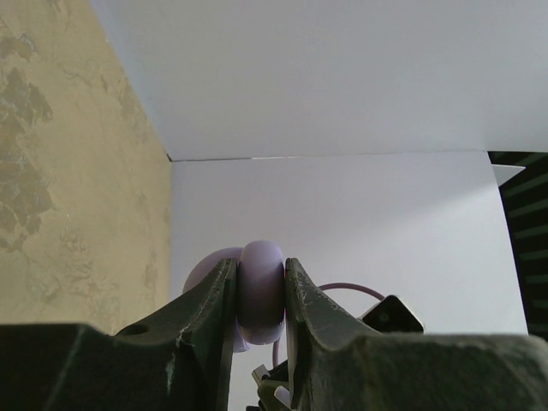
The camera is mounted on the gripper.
- Give me the range from the camera to pixel (431, 289). I need it in centimeters.
= 85.8
- For this image, is pixel (416, 152) less than 170 cm away from the camera? Answer yes or no.
= yes
- What's the camera's distance to pixel (57, 303)? I need it in centimeters.
= 30.9
- Okay, pixel (375, 196) versus pixel (360, 99): which one's closer to the camera?
= pixel (360, 99)
- I'd like the distance from the camera to pixel (408, 144). I need it in centimeters.
= 93.3
